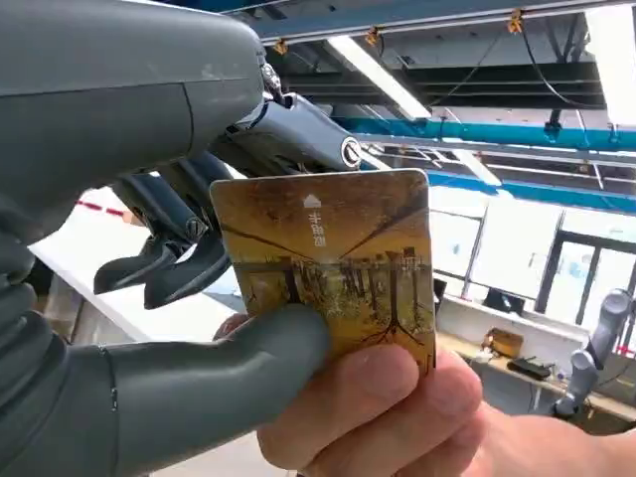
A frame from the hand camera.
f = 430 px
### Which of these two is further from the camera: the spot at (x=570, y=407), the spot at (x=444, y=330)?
The spot at (x=444, y=330).

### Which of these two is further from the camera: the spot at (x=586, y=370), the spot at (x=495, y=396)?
The spot at (x=495, y=396).

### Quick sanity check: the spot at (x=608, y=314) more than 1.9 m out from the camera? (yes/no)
No.

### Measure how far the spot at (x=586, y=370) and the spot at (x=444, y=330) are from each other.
1.18 m.

